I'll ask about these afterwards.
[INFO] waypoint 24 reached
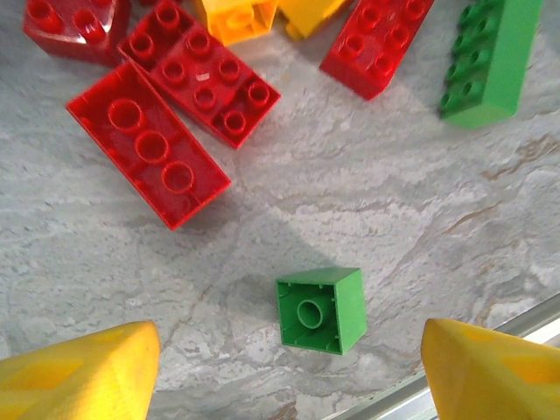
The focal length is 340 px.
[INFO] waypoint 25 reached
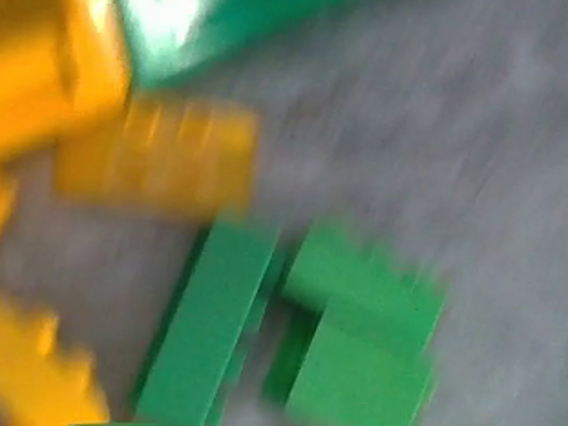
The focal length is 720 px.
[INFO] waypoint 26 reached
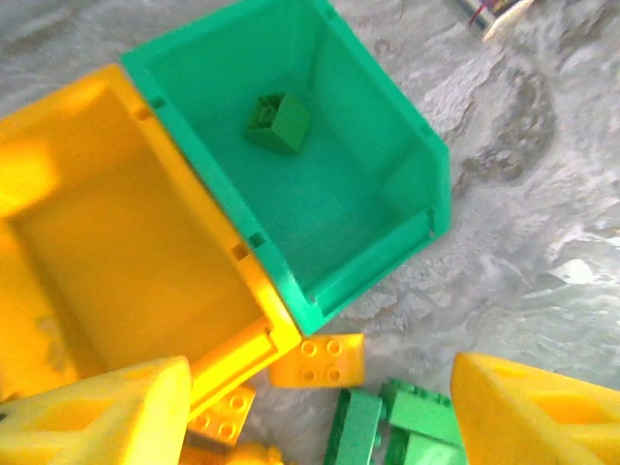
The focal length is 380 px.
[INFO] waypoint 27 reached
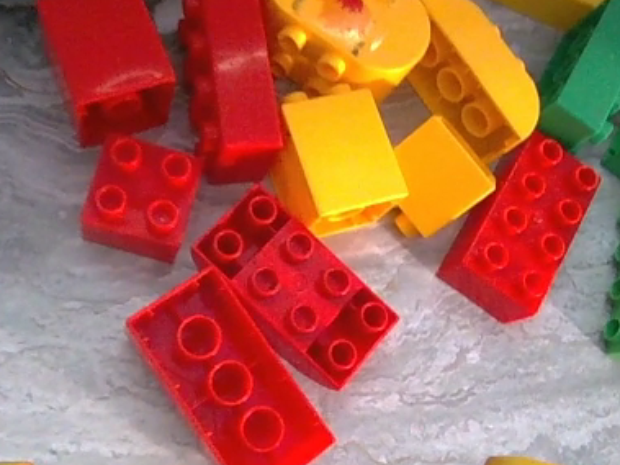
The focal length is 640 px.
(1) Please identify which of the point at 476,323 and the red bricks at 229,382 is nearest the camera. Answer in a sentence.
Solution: Of the red bricks at 229,382 and the point at 476,323, the one nearer the lens is the red bricks at 229,382.
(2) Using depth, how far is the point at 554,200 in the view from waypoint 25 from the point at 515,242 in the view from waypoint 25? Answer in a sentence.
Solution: The 3D distance between the point at 554,200 in the view from waypoint 25 and the point at 515,242 in the view from waypoint 25 comes to 2.3 cm.
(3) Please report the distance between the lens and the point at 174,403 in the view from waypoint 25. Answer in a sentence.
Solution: Along the camera's viewing axis, the point at 174,403 in the view from waypoint 25 is 19.3 cm out.
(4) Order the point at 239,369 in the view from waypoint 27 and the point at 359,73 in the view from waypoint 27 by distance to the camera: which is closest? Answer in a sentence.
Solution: Checking the point at 239,369 in the view from waypoint 27 against the point at 359,73 in the view from waypoint 27, the one with less depth is the point at 239,369 in the view from waypoint 27.
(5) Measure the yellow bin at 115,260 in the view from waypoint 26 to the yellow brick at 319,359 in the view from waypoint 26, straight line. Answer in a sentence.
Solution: The yellow bin at 115,260 in the view from waypoint 26 and the yellow brick at 319,359 in the view from waypoint 26 are 14.8 cm apart.
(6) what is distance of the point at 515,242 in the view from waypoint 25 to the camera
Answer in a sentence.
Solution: The point at 515,242 in the view from waypoint 25 appears at a camera distance of 26.7 cm.
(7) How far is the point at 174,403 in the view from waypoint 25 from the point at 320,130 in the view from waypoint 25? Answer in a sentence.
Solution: The point at 174,403 in the view from waypoint 25 and the point at 320,130 in the view from waypoint 25 sit about 10.8 cm from each other.
